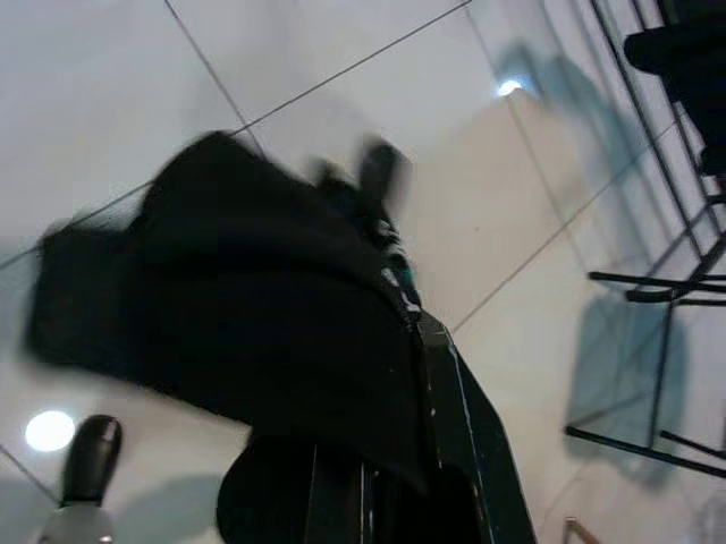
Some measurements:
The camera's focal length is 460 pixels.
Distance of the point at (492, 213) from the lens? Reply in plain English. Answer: The point at (492, 213) has a depth from the camera of 96cm.
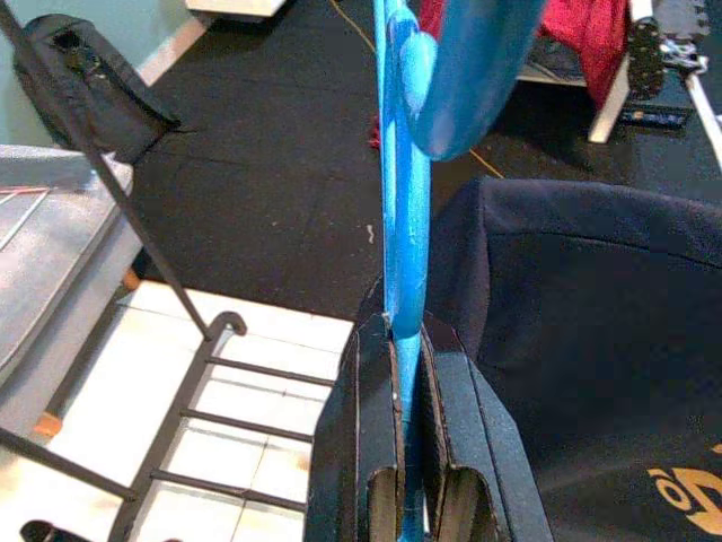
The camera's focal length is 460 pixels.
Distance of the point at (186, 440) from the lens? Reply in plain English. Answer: The point at (186, 440) has a depth from the camera of 85cm.
